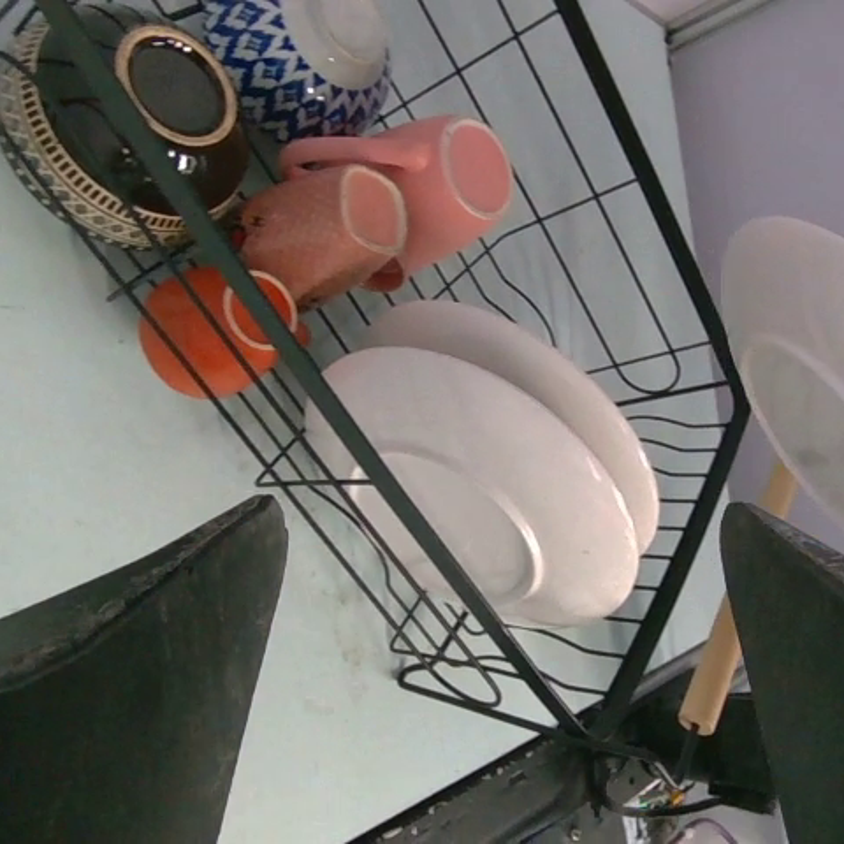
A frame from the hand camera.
**Scanning the image from left to right, would you reach the orange cup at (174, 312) before or after the gripper? Format: JSON**
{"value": "before"}

**If a wipe transition reveals the image starting from the right edge, is the gripper revealed after or before the orange cup? Format: JSON**
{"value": "before"}

